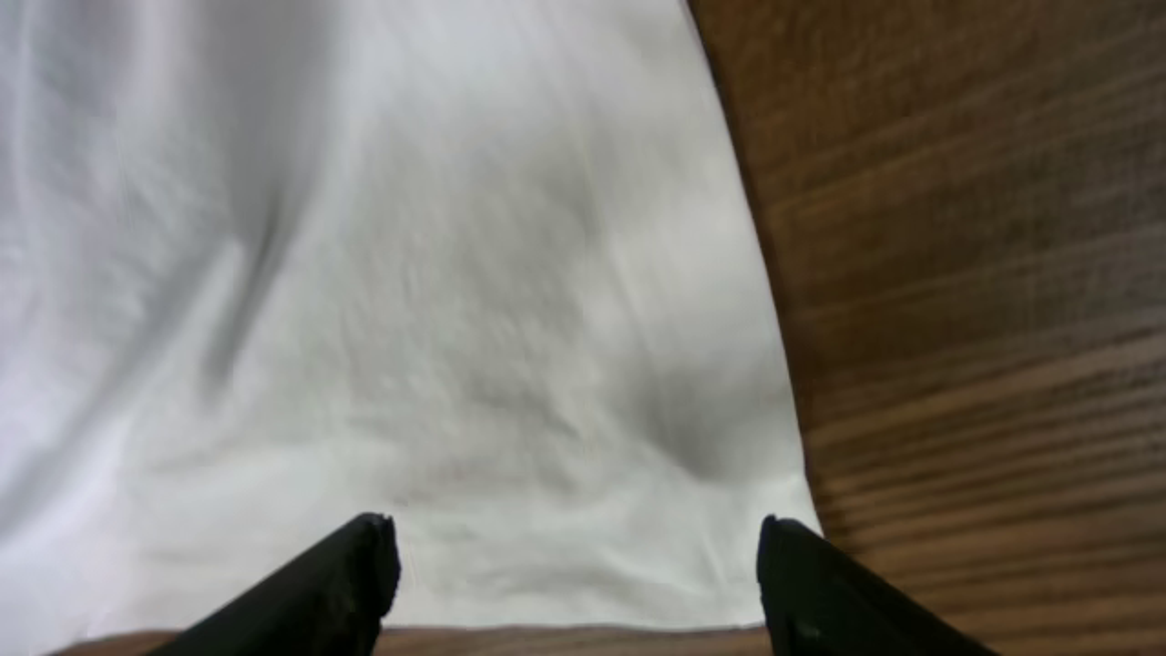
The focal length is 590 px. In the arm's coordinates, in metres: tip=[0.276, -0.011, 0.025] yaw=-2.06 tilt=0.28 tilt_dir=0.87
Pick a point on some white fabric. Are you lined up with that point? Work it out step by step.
White fabric: pixel (387, 292)
Where the gripper would land: (624, 426)
Gap right in the picture ≈ -0.056 m
Gap up in the picture ≈ 0.026 m
Picture right, in the arm's axes = (cos(yaw), sin(yaw)) = (cos(-2.06), sin(-2.06)) = (-0.470, -0.883)
Picture up, in the arm's axes = (-sin(yaw), cos(yaw)) = (0.883, -0.470)
Move = gap right × picture right + gap up × picture up = -0.056 × (-0.470, -0.883) + 0.026 × (0.883, -0.470) = (0.049, 0.037) m
Target = tip + move = (0.276, -0.011) + (0.049, 0.037) = (0.325, 0.026) m
Length of the move = √(0.049² + 0.037²) = 0.061 m
Lined up (within 0.02 m)? 0.061 ≥ 0.02, so no
